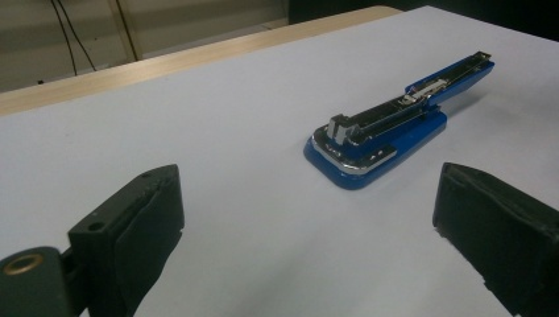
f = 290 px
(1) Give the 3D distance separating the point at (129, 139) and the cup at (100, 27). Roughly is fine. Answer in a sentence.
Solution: The camera can't see the cup from here.
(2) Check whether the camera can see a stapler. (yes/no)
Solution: Yes.
